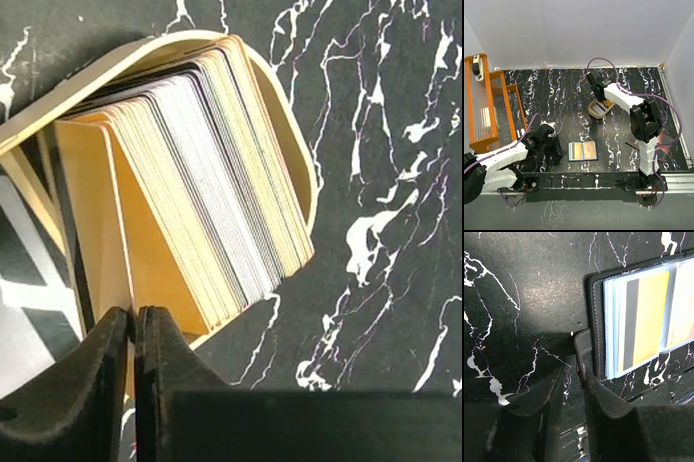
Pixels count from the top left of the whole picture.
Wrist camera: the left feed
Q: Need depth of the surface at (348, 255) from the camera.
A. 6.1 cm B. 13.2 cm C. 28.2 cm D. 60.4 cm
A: C.
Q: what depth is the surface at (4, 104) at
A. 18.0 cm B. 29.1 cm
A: A.
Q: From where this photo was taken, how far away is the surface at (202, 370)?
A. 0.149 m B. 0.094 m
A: B.
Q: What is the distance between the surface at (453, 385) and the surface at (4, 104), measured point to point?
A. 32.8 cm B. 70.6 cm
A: A.
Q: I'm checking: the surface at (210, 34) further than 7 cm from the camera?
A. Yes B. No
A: A.
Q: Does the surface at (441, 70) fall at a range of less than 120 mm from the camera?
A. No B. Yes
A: A.
